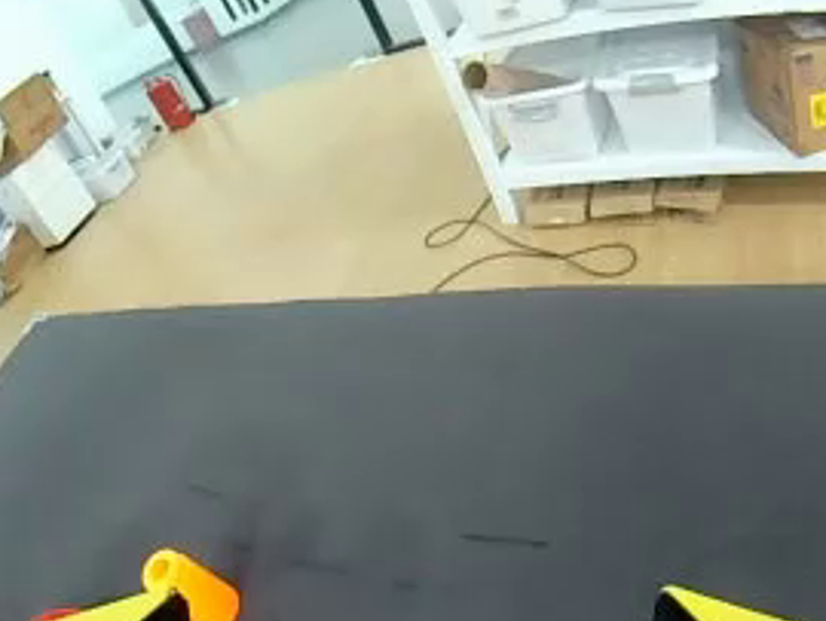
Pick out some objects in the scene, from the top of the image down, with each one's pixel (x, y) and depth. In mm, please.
- white plastic bin: [662, 87]; 1321 mm
- white plastic bin: [564, 120]; 1491 mm
- brown cardboard box: [699, 197]; 1463 mm
- brown cardboard box: [613, 200]; 1581 mm
- brown cardboard box: [539, 206]; 1742 mm

